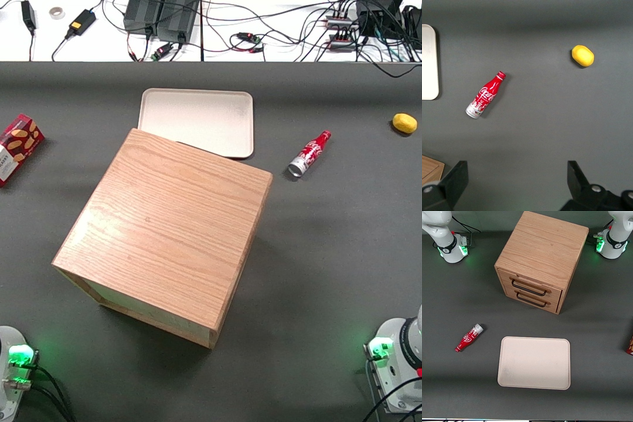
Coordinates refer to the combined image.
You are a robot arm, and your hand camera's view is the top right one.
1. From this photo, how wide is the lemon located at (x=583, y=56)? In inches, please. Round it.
2 in
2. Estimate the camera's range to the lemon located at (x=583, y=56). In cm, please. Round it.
56 cm
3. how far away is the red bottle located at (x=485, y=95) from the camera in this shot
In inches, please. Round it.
23 in
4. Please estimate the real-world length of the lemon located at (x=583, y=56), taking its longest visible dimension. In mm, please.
86 mm
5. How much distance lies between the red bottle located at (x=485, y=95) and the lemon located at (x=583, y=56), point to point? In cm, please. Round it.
35 cm
